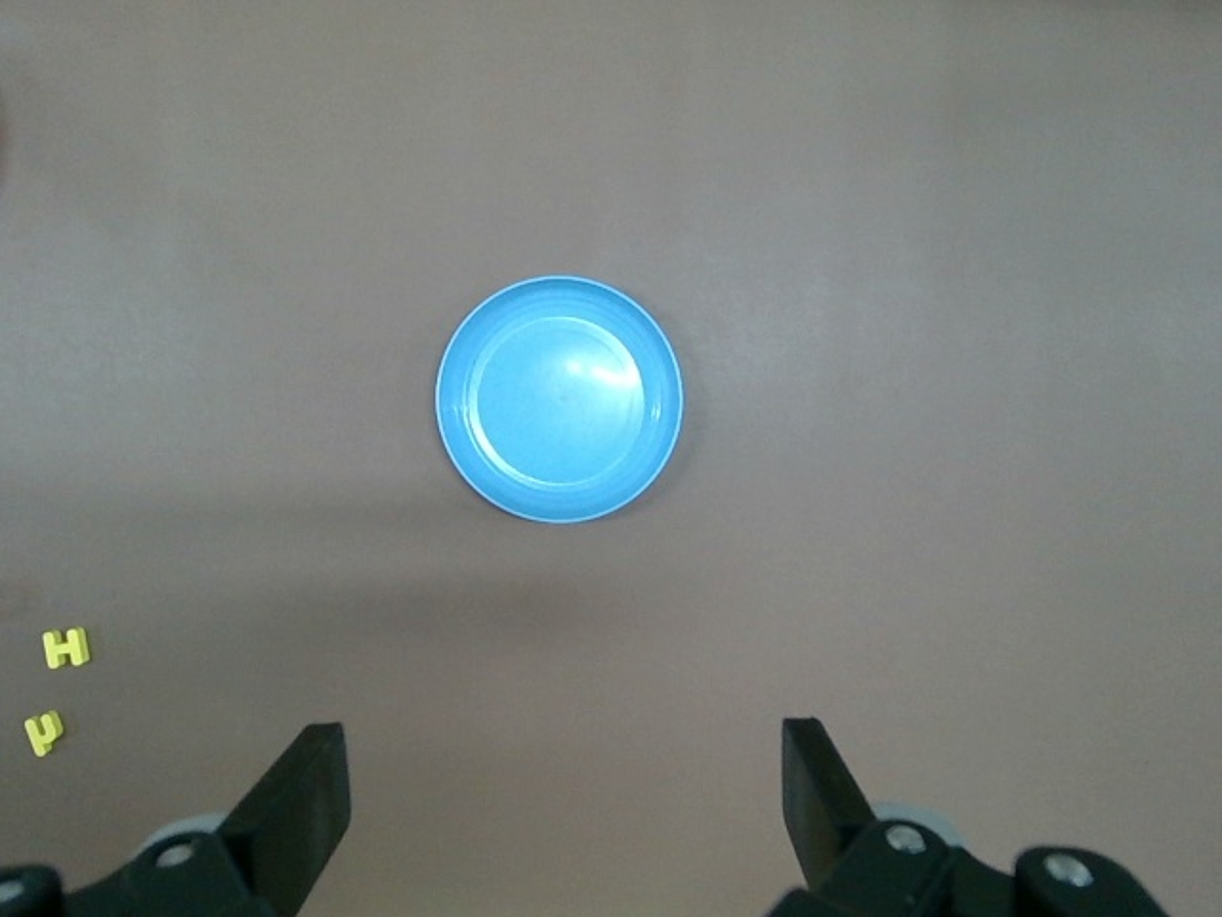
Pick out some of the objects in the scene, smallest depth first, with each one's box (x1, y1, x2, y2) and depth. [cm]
blue plate: [435, 277, 684, 523], 61.2 cm
yellow letter: [42, 627, 90, 671], 62.3 cm
yellow letter: [25, 711, 63, 757], 62.8 cm

